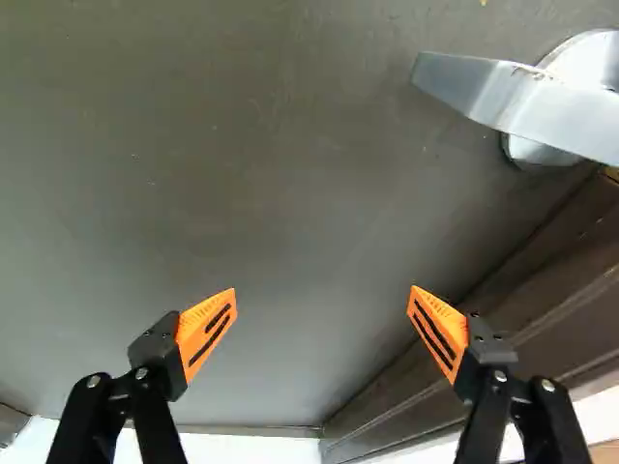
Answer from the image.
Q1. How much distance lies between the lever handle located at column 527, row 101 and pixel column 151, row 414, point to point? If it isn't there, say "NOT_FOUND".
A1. roughly 16.9 centimetres

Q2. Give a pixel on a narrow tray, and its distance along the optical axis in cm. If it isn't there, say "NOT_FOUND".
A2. NOT_FOUND

